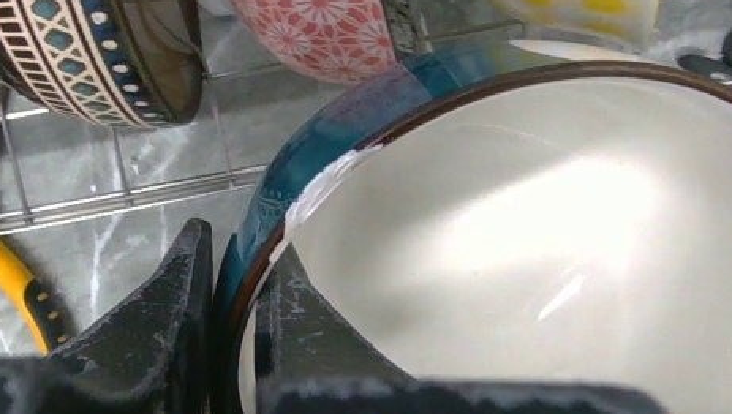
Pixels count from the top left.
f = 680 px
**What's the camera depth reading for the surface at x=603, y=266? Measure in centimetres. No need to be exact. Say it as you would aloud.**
sixteen centimetres

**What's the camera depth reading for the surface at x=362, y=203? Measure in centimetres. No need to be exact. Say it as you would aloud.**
fourteen centimetres

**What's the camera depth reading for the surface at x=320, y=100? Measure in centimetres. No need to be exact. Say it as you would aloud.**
twenty-nine centimetres

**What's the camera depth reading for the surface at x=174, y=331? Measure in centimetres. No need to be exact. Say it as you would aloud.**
nine centimetres

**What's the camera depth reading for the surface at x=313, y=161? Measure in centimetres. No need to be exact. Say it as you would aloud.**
eleven centimetres

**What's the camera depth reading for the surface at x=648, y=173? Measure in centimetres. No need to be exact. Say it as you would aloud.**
fourteen centimetres

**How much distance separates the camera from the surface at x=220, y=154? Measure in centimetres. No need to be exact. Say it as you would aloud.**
twenty-nine centimetres

